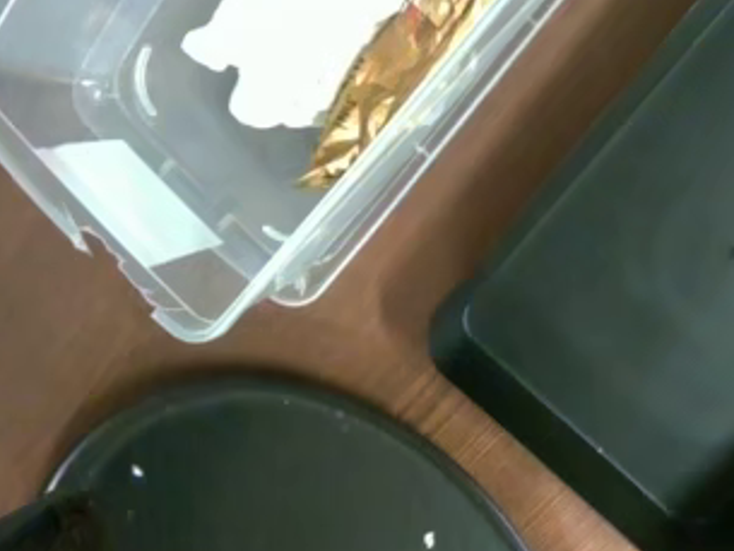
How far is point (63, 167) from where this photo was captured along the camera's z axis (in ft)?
1.29

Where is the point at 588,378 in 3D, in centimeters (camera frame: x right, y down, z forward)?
(11.7, 5.4, 40.1)

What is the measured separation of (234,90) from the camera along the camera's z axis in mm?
414

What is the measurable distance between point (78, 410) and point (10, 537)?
18.70 inches

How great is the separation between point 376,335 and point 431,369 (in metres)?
0.04

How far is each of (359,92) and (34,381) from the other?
30.6 centimetres

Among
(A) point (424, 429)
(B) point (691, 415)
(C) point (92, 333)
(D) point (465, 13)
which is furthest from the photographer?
(C) point (92, 333)

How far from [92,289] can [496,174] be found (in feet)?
0.88

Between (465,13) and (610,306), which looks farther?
(610,306)

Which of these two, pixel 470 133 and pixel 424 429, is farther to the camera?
pixel 424 429

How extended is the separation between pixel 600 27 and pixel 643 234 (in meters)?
0.10

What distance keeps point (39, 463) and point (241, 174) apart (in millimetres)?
254

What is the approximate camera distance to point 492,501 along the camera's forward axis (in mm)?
430

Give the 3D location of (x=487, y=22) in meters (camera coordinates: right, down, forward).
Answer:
(0.049, -0.102, 0.309)

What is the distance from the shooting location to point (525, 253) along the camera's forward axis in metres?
0.40

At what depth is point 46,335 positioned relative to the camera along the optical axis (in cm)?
53.1

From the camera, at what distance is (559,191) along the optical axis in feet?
1.26

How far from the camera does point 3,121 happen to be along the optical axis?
1.263 ft

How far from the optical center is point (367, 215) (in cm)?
42.6

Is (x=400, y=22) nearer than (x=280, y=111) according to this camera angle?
Yes

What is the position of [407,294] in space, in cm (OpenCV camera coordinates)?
(2.4, 1.0, 43.3)

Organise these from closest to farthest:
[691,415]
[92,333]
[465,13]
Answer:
[465,13], [691,415], [92,333]

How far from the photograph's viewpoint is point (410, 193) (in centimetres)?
42.1
